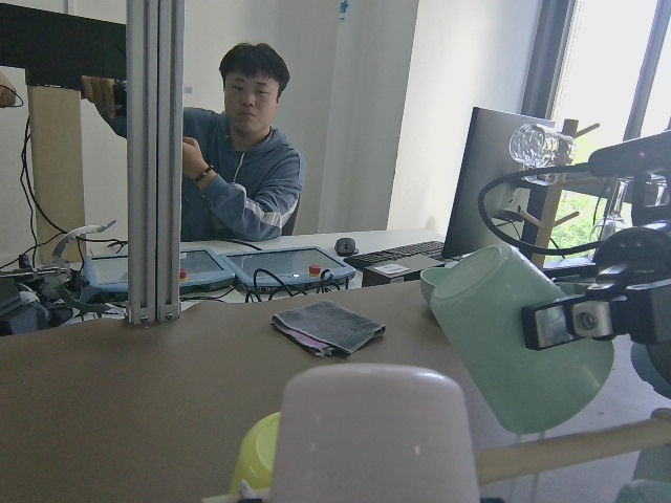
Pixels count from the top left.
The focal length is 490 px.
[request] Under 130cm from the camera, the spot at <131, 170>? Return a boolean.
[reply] true
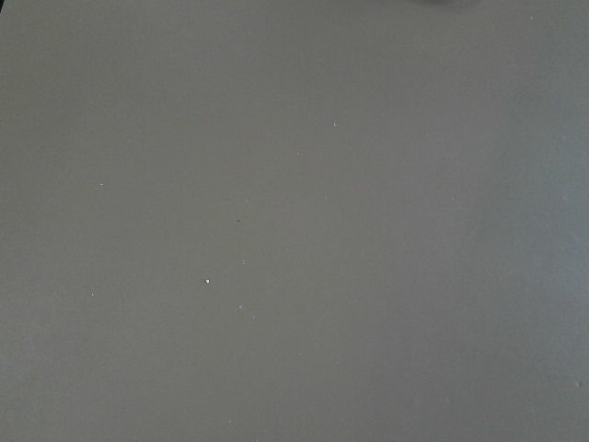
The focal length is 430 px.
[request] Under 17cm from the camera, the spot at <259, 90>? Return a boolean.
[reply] false
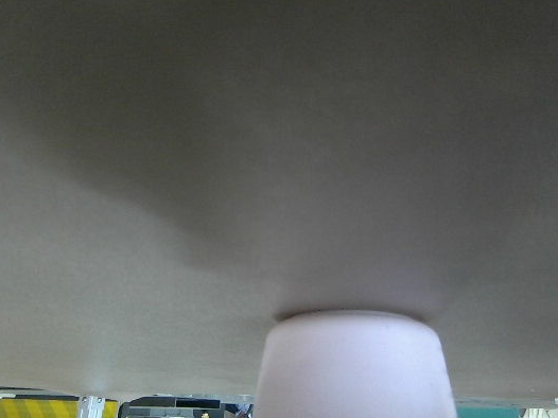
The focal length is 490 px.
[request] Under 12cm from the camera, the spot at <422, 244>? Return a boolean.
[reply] true
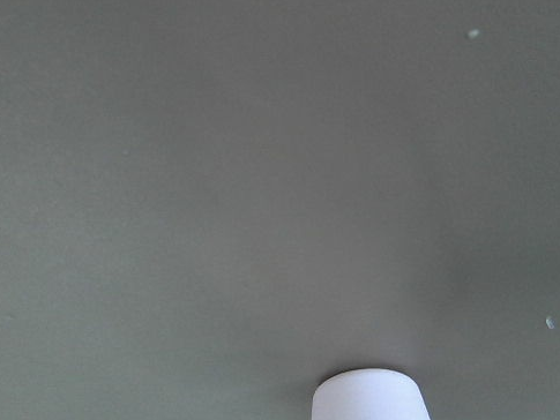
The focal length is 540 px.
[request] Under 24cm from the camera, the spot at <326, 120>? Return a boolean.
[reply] true
